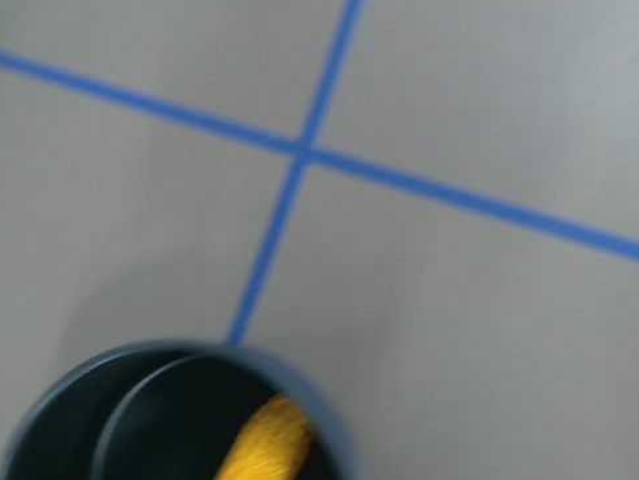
Quick one: depth of point (344,376), in centimetres? Leave out the unit. Answer: 35.0
Less than 50 cm from the camera: is that where point (319,152) is? (yes/no) Answer: yes
I want to know how far point (416,0) is from the camera. I need it in centimetres. Leave out the unit. Answer: 37.0
Could you estimate how far point (136,44) is from the camera, in centimetres? Leave out the unit. Answer: 39.2
I need the actual distance from point (136,44) to point (344,376), not the on-screen one. I need it in centimetres. Leave out the unit. Answer: 24.7
Between point (427,476) and point (319,152), what's the distance, in centimetres? Leave out the unit. Answer: 19.6
What's the distance between point (489,230) and point (416,0), in centimetres? Leave out the unit. Answer: 14.3
